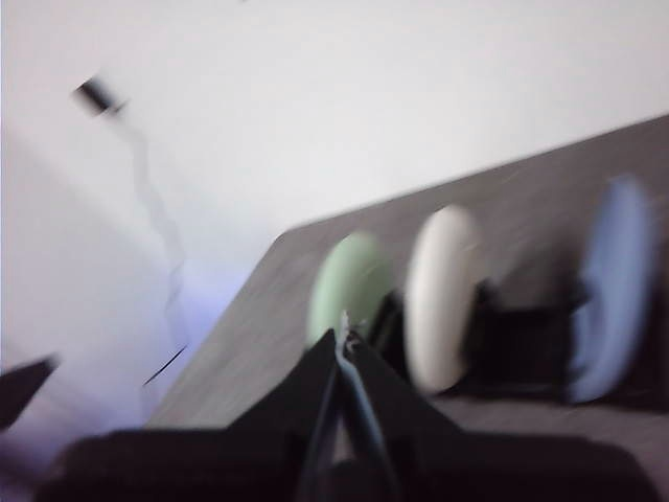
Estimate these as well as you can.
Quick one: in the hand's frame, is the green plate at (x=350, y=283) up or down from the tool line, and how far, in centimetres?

Down: 15.9 centimetres

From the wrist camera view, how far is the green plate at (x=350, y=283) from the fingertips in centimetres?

Roughly 40.4 centimetres

